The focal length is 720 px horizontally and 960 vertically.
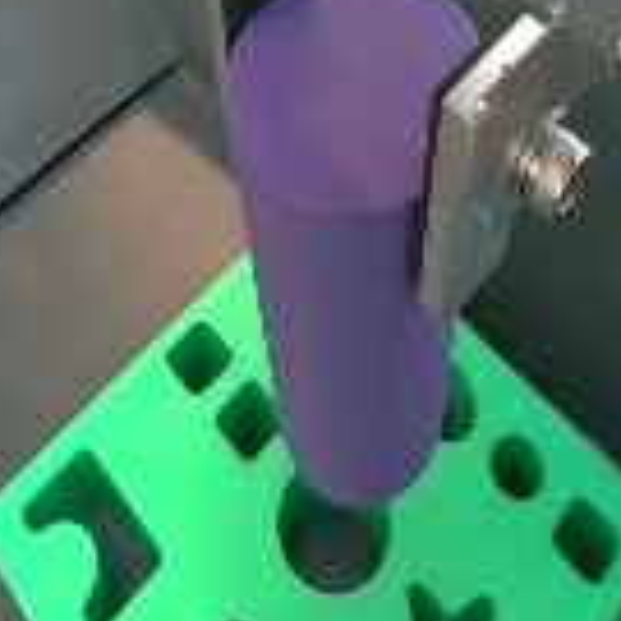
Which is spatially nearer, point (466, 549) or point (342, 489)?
point (342, 489)

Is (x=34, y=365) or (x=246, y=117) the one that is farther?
(x=34, y=365)

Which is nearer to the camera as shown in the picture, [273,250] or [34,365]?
[273,250]

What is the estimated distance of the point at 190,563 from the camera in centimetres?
32.2

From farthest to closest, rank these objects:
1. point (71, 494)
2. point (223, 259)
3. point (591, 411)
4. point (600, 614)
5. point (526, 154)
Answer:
point (223, 259), point (591, 411), point (71, 494), point (600, 614), point (526, 154)

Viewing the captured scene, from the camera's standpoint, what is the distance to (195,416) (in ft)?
1.163

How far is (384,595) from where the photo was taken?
317 mm

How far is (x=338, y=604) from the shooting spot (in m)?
0.315

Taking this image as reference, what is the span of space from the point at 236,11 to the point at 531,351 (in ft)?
1.052

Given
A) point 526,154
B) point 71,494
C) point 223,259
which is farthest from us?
point 223,259

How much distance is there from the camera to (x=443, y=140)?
0.361 feet

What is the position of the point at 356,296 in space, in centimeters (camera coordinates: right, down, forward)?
(0.9, -0.2, 13.8)

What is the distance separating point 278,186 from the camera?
0.124m

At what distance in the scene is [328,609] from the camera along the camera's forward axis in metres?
0.313

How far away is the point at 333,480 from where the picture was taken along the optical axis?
0.195 m

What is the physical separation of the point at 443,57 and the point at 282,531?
24.7cm

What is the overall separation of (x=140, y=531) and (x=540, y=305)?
9.20 inches

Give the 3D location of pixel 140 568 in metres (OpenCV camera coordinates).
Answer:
(-0.087, 0.099, 0.369)

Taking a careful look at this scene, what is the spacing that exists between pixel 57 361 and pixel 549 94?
372 millimetres

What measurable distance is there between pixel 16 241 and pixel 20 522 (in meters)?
0.181

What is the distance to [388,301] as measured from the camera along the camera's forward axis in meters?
0.141

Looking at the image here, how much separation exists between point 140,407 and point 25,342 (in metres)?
0.116

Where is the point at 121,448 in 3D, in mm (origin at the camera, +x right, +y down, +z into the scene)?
(-91, 50, 347)
